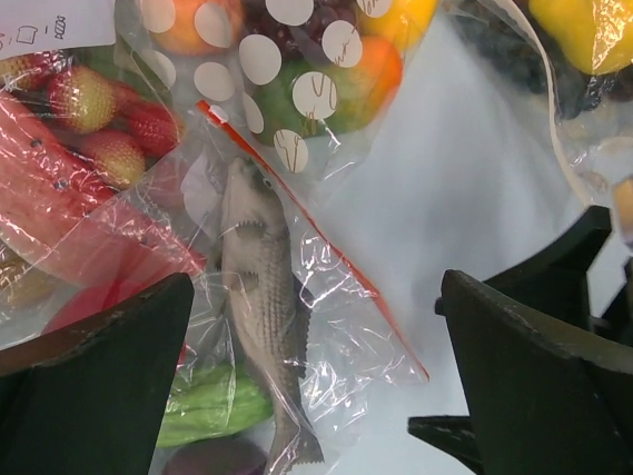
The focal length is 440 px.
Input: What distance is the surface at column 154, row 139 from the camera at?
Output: 27.8 cm
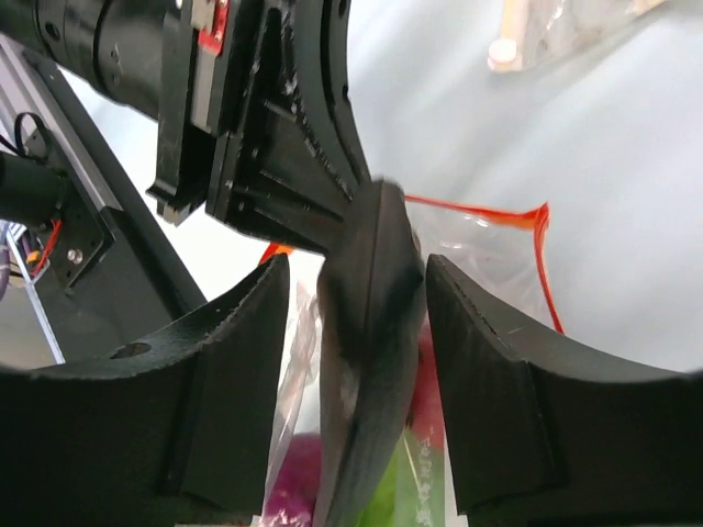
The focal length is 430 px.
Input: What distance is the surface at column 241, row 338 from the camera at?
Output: 9.5 cm
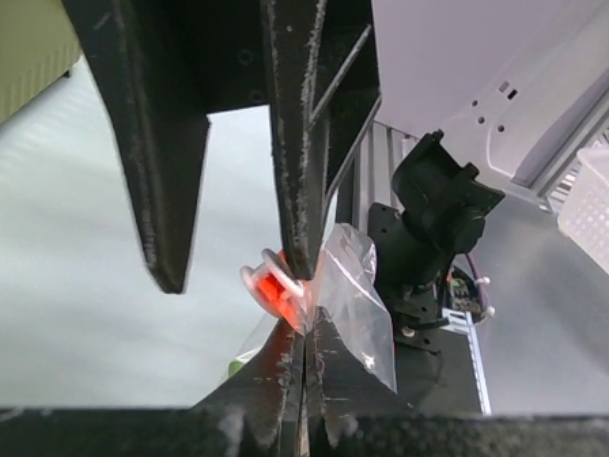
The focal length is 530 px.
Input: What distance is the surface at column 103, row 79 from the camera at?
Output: 14.4 cm
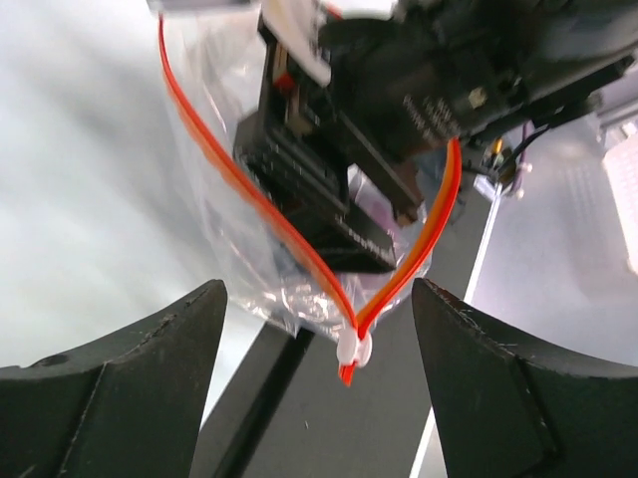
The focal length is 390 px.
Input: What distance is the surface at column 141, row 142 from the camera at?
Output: 24.0 cm
